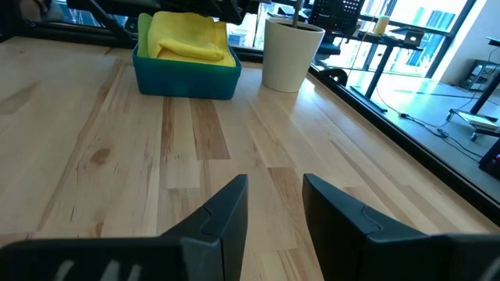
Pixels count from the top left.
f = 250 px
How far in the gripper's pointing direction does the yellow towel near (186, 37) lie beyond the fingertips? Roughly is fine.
37cm

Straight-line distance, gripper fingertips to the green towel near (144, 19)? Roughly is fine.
43cm

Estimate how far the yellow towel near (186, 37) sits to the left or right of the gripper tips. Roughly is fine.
13cm left

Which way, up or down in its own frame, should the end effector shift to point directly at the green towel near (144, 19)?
up

